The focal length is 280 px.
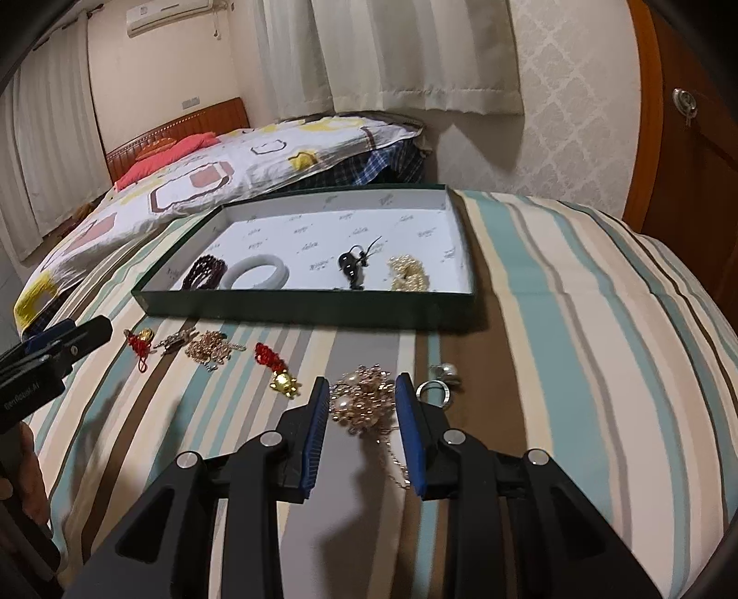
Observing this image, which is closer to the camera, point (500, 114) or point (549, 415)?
point (549, 415)

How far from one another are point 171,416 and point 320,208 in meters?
0.302

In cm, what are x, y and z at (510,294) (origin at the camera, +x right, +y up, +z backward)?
(12.3, 1.8, -20.7)

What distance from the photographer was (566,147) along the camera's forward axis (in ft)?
1.605

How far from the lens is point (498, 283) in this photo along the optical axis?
21.8 centimetres

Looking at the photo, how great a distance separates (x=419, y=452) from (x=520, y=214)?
0.342 metres

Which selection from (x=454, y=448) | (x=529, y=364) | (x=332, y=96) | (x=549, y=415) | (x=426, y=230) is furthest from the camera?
(x=332, y=96)

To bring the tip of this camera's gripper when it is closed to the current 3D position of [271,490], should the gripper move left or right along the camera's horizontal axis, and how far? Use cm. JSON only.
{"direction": "left", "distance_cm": 2.2}

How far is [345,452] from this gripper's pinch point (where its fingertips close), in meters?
0.038

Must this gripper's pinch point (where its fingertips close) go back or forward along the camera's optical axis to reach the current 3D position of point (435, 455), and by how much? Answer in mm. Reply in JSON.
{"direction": "back", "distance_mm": 60}

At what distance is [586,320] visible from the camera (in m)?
0.176

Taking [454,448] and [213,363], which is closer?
[454,448]

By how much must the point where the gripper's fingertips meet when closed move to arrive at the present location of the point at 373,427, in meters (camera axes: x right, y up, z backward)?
(0.006, -0.025, -0.018)

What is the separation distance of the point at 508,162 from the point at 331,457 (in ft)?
2.879

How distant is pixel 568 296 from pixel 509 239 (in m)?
0.098

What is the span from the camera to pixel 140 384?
18.1 centimetres

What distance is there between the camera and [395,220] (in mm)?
317

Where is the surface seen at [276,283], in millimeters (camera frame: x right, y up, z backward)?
(-76, 29, -248)

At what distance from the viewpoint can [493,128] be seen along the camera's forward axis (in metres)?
0.631

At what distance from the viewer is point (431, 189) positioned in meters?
0.312

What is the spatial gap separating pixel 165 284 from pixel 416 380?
300 millimetres

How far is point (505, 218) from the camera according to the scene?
297 millimetres

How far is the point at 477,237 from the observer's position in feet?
0.897

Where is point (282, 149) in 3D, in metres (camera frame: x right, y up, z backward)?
(-0.234, 0.503, -0.726)

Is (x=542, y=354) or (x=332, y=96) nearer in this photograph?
(x=542, y=354)

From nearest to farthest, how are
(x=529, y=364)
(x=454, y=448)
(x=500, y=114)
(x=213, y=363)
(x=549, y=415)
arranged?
1. (x=454, y=448)
2. (x=549, y=415)
3. (x=529, y=364)
4. (x=213, y=363)
5. (x=500, y=114)

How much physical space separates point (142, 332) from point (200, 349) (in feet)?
0.316
